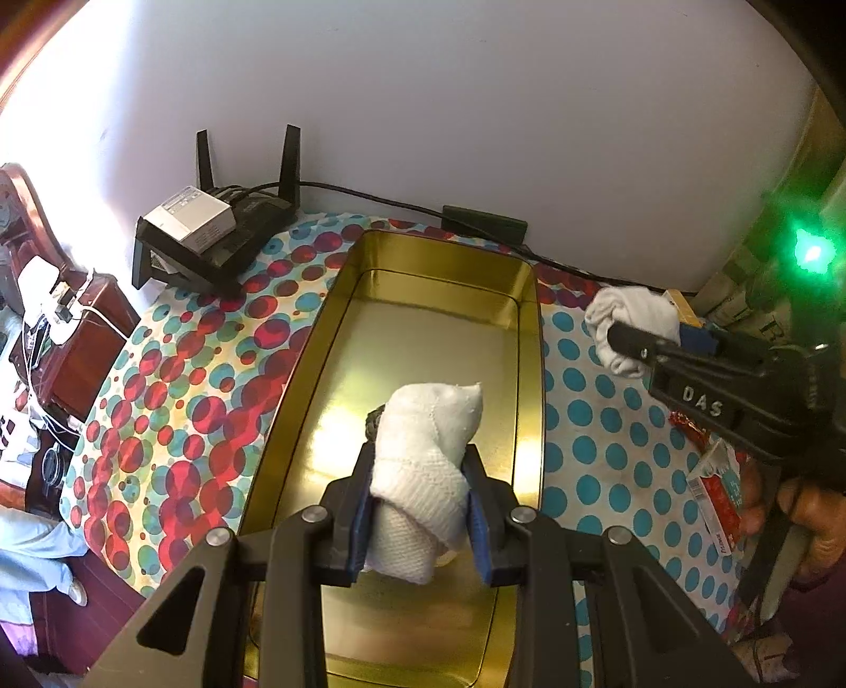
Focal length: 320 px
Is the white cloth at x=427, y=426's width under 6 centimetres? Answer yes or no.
Yes.
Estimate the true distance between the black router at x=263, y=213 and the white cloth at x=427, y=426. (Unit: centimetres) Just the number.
32.7
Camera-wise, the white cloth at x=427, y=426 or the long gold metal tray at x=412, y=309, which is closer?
white cloth
